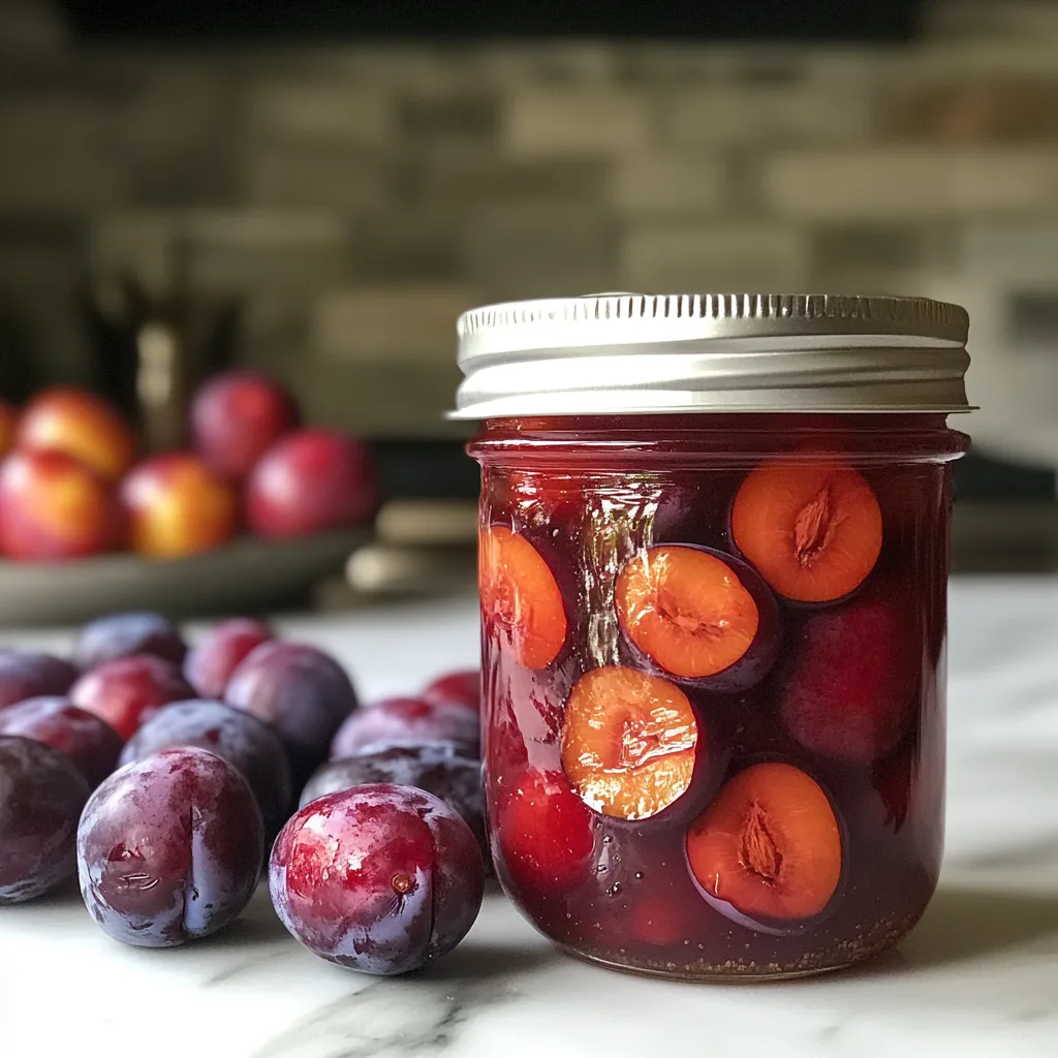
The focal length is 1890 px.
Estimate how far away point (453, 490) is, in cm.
97.3
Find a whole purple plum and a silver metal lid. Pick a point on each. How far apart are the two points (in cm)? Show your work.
Whole purple plum: at (377, 878), depth: about 31.9 cm
Silver metal lid: at (712, 356), depth: about 31.8 cm
Offset across the image: about 10.4 cm
Depth offset = 31.9 - 31.8 = 0.1 cm
Distance = sqrt(offset across the image^2 + depth offset^2) = sqrt(10.4^2 + 0.1^2) = 10.4 cm
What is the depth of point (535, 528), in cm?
33.8
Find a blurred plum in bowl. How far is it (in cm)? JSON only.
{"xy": [311, 485], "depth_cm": 74.7}
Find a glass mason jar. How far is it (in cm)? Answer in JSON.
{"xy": [714, 622], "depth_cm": 31.7}
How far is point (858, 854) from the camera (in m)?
0.325
